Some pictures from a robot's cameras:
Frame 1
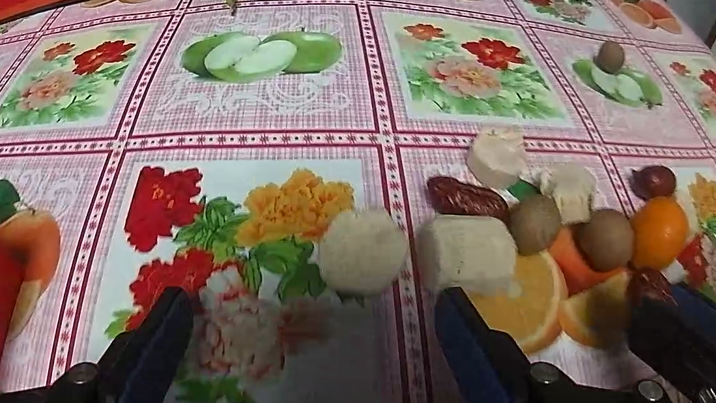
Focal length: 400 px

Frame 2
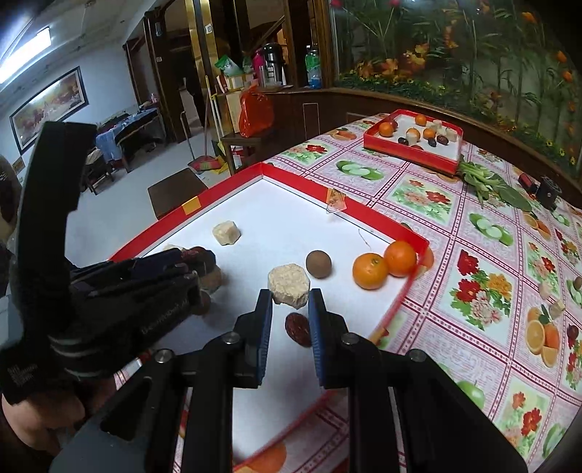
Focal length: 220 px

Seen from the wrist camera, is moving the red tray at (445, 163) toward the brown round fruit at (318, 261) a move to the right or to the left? left
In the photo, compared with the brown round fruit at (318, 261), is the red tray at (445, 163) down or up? up
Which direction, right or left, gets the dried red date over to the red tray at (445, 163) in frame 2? right
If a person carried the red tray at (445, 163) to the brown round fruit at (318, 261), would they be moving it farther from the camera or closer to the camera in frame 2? closer
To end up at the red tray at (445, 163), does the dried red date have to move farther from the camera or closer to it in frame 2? farther
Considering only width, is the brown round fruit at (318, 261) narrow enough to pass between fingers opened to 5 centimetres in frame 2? yes
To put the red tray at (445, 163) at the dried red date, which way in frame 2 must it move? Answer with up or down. down
